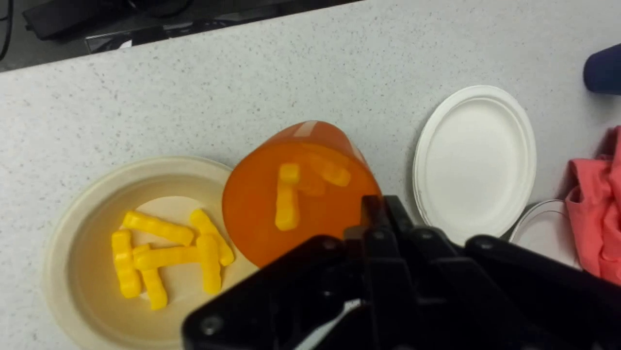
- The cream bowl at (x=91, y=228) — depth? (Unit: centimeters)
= 24.5
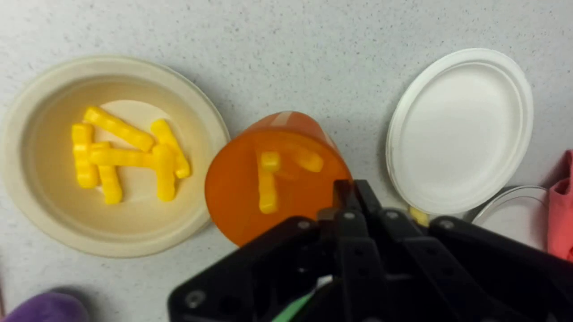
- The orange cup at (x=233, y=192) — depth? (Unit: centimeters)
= 17.8
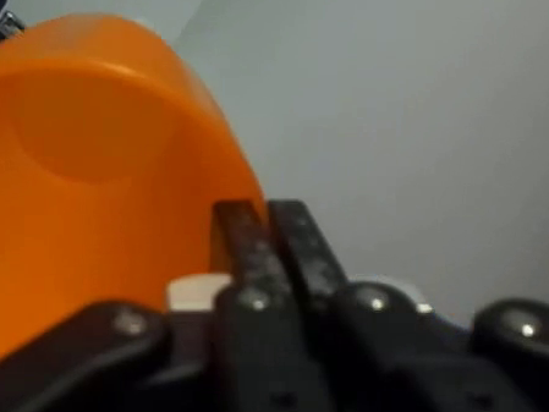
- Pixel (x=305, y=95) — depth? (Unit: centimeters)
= 132.6
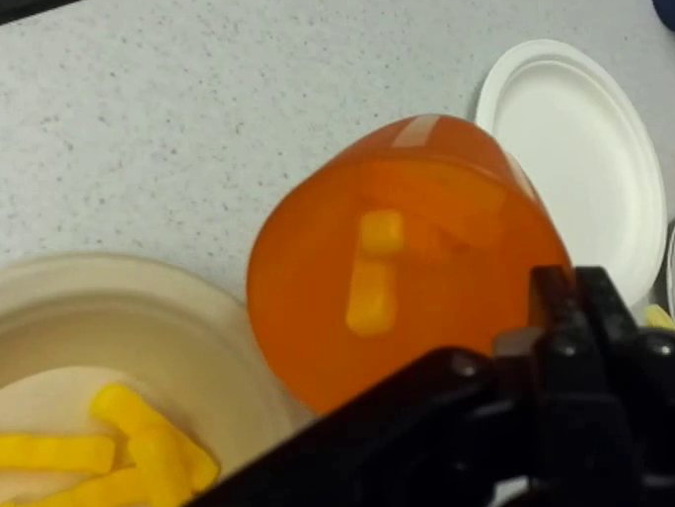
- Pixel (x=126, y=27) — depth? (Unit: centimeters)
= 31.0
